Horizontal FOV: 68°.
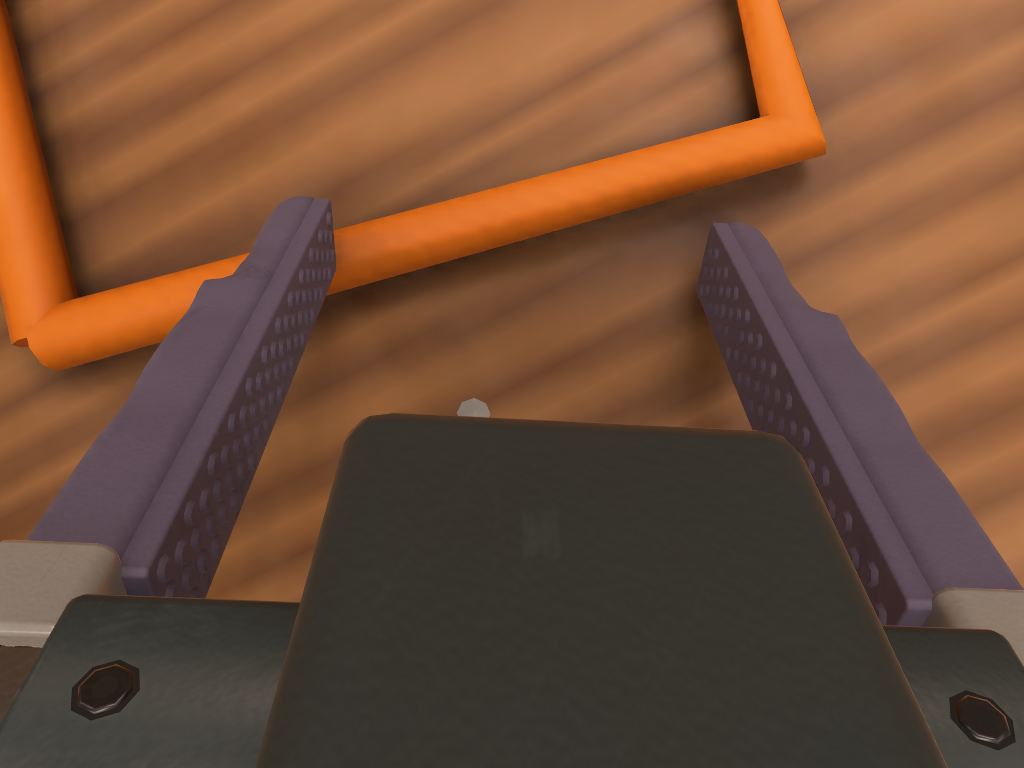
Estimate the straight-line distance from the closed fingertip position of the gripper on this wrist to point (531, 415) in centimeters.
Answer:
4.0

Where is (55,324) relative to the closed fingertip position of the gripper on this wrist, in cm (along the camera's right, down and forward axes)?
(-10.8, 1.6, 1.0)

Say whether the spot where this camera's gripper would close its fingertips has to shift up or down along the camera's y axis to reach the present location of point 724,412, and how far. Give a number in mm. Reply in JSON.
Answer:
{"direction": "down", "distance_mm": 37}

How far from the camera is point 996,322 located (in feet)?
0.554

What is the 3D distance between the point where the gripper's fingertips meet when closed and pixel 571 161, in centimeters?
2.9

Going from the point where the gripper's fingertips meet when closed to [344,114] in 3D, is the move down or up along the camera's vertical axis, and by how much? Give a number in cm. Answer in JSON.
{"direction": "up", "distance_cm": 3.5}

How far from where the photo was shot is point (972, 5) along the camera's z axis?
170 millimetres

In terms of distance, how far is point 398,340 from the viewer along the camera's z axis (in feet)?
0.601

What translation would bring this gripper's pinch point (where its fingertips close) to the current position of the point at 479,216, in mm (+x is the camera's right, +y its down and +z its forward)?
(-9, -6, 0)

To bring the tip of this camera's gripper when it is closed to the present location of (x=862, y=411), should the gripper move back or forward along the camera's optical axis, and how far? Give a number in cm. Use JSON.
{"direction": "back", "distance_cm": 5.8}

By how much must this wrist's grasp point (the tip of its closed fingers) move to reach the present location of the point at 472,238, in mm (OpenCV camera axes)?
(-11, -2, 2)

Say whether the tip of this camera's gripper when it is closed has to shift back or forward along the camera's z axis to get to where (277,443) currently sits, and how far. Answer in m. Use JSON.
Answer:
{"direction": "forward", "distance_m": 0.020}

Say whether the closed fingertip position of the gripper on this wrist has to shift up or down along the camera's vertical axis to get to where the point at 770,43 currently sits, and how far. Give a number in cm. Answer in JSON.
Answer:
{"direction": "up", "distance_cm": 4.2}

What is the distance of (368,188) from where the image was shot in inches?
7.25

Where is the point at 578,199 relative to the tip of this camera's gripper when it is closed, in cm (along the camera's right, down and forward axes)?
(1.3, -1.0, -0.2)

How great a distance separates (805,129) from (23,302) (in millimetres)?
179

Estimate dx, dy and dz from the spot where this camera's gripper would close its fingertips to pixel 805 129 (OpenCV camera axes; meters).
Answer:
(0.059, -0.023, -0.008)

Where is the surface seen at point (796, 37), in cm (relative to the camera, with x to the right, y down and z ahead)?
(6.5, -7.9, 17.4)
